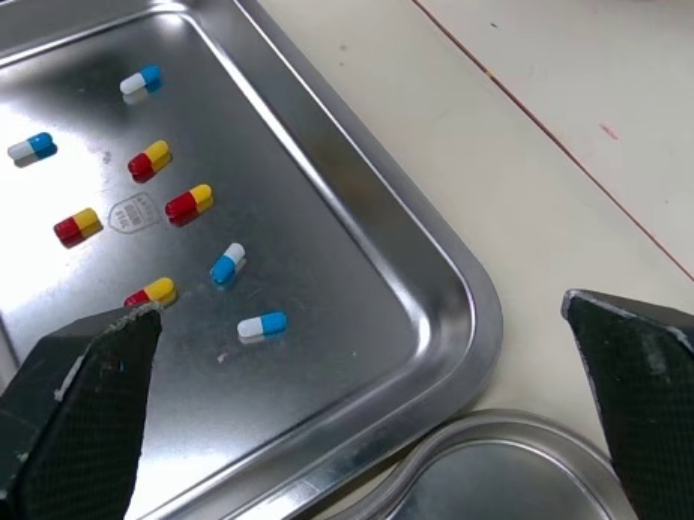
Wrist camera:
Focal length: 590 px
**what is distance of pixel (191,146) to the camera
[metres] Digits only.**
0.30

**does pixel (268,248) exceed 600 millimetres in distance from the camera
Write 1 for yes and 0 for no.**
0

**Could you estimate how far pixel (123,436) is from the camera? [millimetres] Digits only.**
80

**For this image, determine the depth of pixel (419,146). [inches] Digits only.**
12

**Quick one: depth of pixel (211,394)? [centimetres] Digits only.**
23

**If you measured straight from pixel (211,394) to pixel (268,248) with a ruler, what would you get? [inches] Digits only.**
3

